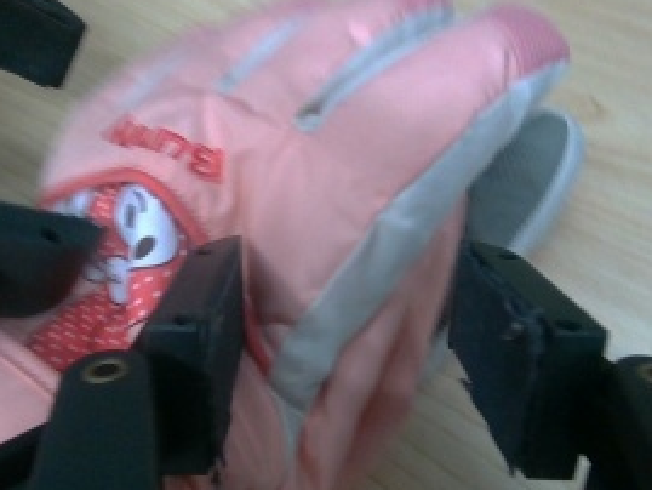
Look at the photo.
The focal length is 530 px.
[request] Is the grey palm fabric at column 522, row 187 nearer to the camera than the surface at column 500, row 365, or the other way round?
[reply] The surface at column 500, row 365, it seems.
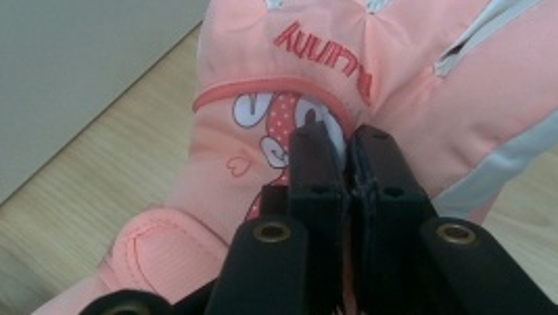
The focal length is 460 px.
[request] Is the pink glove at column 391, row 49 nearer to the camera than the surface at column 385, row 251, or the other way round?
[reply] The surface at column 385, row 251, it seems.
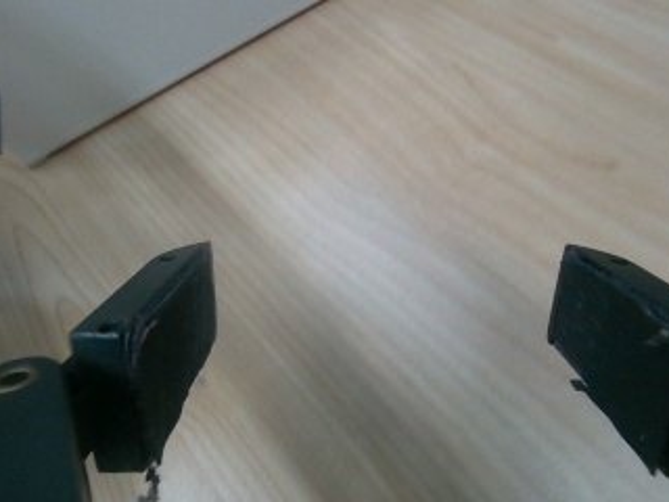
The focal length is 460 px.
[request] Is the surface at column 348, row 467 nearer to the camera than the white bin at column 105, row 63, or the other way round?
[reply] The surface at column 348, row 467, it seems.
